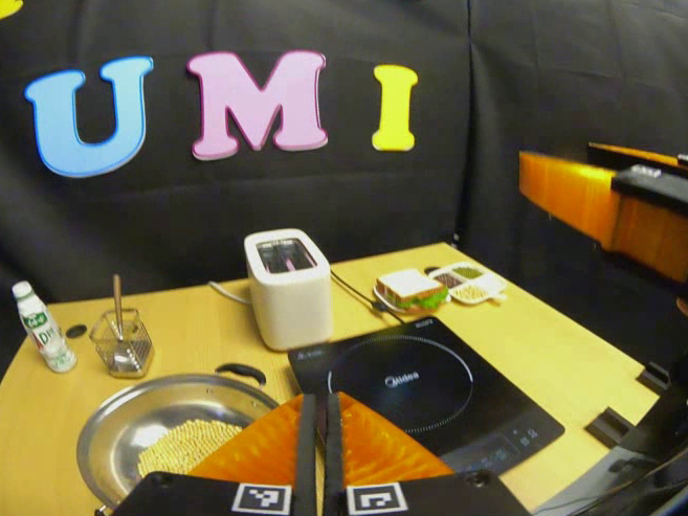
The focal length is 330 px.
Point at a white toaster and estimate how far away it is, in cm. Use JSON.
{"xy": [285, 261], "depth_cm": 57.7}
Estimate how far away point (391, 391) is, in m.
0.37
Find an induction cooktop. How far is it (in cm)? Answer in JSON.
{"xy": [406, 368], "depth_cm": 41.0}
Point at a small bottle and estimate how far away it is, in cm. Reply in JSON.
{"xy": [43, 329], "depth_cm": 41.7}
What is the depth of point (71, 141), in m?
0.60
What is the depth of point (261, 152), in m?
0.79
